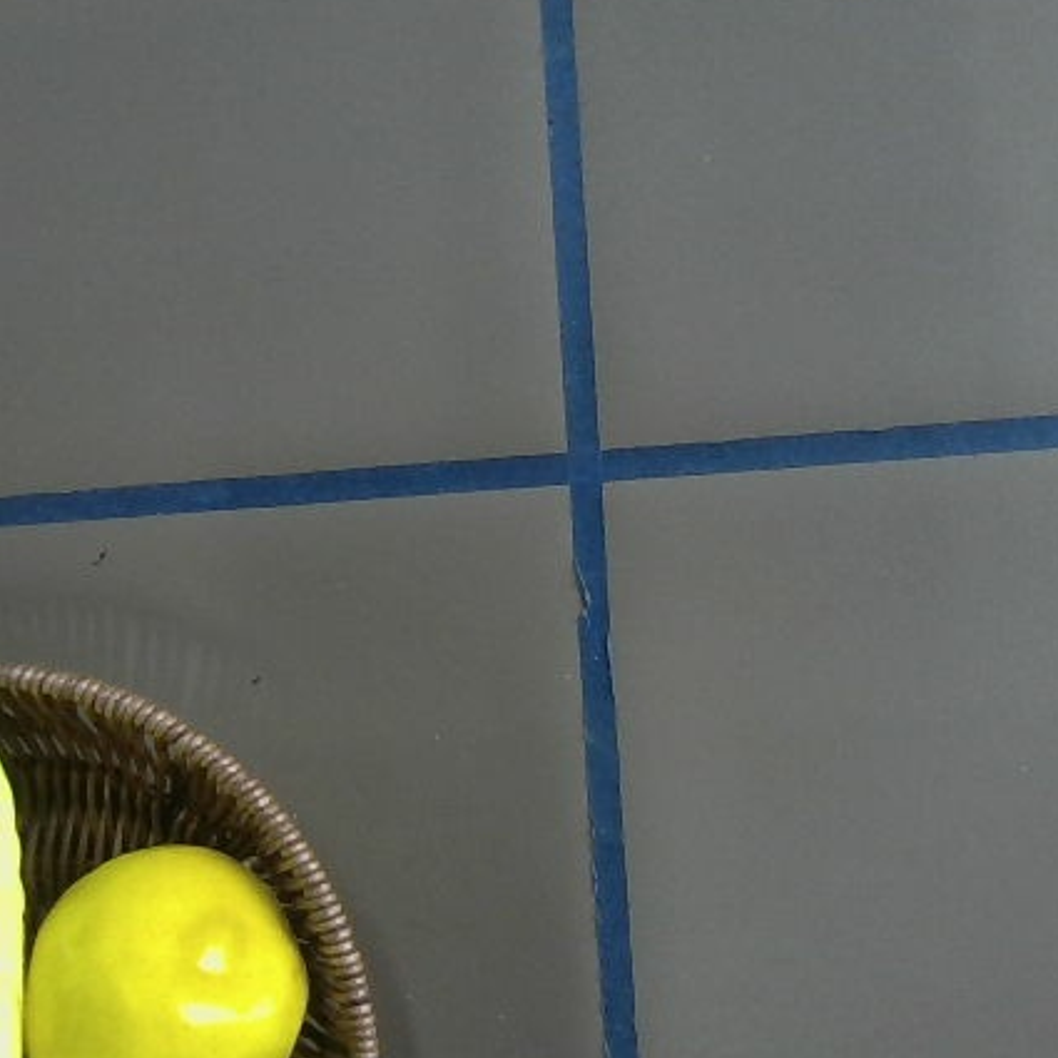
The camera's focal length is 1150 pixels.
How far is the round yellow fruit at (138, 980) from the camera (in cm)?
28.9
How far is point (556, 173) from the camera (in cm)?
35.8
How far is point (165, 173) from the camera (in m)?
0.370
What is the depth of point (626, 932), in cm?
34.9
